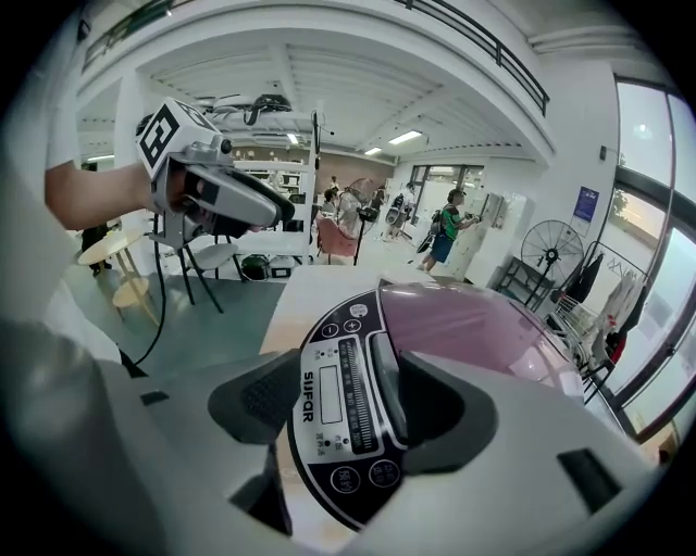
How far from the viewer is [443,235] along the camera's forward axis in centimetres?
257.8

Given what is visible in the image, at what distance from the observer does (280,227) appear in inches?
88.95

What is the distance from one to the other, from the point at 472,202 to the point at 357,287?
3.30m

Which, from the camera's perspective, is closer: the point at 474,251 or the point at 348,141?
the point at 474,251

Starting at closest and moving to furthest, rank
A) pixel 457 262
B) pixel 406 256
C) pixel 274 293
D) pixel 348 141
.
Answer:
pixel 274 293, pixel 457 262, pixel 406 256, pixel 348 141

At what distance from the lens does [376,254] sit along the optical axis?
3483mm

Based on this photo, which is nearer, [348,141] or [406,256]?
[406,256]

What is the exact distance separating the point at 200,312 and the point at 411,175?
614.9 cm

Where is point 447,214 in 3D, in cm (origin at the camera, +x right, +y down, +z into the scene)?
(163.5, -97.9, 241.4)

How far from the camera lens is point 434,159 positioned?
3987mm

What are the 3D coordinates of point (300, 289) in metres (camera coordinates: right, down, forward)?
(-0.155, 0.052, 0.513)

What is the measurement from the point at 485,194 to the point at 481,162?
4.006 ft

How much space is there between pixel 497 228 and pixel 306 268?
305.1 centimetres

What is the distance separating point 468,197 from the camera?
260.3cm

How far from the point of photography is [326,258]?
9.484 ft

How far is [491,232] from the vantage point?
86.06 inches

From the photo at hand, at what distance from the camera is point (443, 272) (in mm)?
3234

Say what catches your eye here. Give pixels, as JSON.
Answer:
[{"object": "silver lid button", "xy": [385, 380]}, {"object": "panel", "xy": [337, 401]}]
